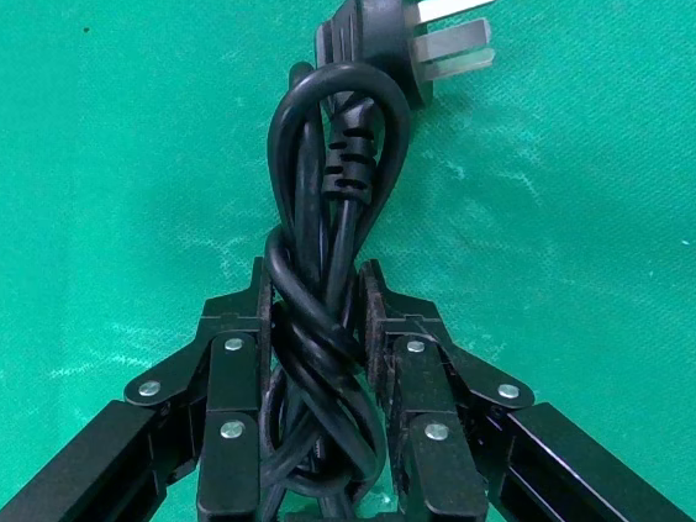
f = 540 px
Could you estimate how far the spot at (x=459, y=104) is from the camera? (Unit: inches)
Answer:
6.5 inches
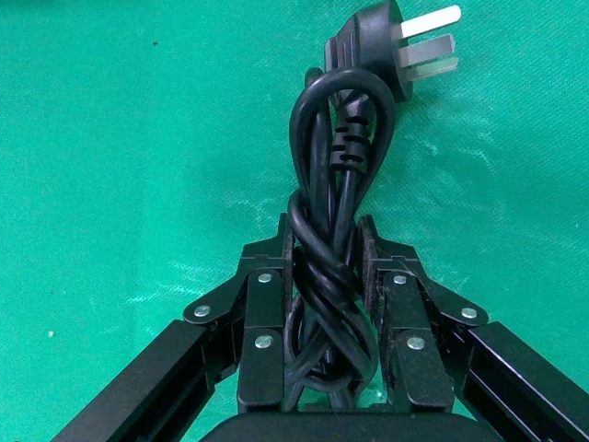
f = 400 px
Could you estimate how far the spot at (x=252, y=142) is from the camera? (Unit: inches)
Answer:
7.0 inches
